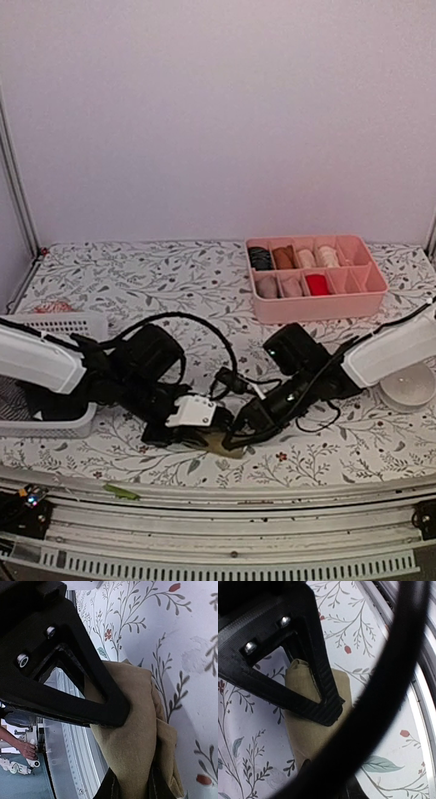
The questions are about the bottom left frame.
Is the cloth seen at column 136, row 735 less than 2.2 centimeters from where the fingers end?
Nope.
